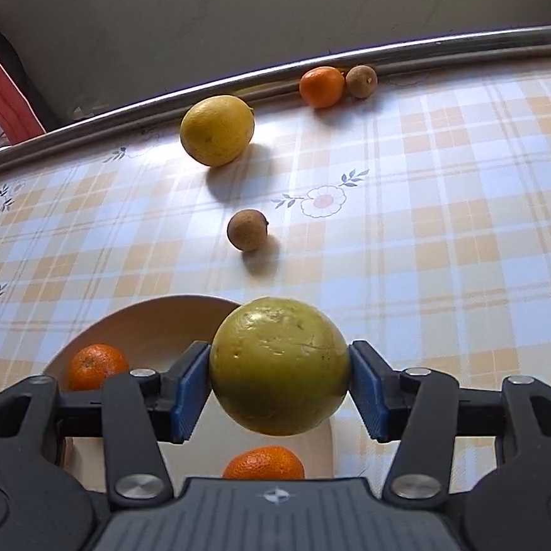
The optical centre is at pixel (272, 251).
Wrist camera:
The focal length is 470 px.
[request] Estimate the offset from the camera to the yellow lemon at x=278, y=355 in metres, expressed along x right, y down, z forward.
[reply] 0.001, 0.031, 0.119
